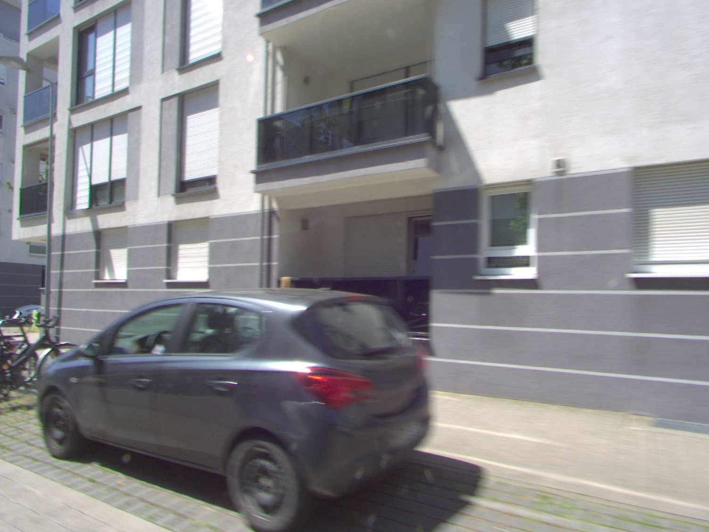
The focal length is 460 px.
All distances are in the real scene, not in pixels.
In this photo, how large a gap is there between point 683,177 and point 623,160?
71 centimetres

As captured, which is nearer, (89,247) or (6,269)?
(89,247)

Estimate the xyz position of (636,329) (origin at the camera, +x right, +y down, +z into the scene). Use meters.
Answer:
(3.48, 0.76, 5.62)

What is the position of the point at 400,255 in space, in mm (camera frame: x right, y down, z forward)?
(926, -192, 9209)

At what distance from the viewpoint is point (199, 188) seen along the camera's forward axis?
10.5 meters

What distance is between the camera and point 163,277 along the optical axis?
10.7 meters

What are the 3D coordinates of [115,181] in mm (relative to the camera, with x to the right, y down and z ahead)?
(-6312, -2152, 12341)

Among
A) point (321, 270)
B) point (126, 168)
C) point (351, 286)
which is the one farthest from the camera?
point (126, 168)

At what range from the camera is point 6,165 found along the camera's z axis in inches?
1093

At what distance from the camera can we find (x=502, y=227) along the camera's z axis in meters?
6.88

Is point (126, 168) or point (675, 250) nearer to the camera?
point (675, 250)

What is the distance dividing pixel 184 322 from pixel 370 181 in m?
4.79

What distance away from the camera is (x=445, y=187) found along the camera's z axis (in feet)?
23.3

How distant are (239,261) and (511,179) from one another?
5.51 meters

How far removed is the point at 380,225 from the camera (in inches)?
374

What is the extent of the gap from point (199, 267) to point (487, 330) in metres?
6.57

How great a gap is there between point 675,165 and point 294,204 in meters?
5.96

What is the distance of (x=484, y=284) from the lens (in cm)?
671

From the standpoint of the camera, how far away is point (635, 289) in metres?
5.66

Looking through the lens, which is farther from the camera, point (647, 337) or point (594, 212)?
point (594, 212)

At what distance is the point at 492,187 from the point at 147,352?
5.17 metres

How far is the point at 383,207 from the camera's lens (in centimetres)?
932

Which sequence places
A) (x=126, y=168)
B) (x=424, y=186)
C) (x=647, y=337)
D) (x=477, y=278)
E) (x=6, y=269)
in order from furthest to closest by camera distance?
(x=6, y=269) → (x=126, y=168) → (x=424, y=186) → (x=477, y=278) → (x=647, y=337)
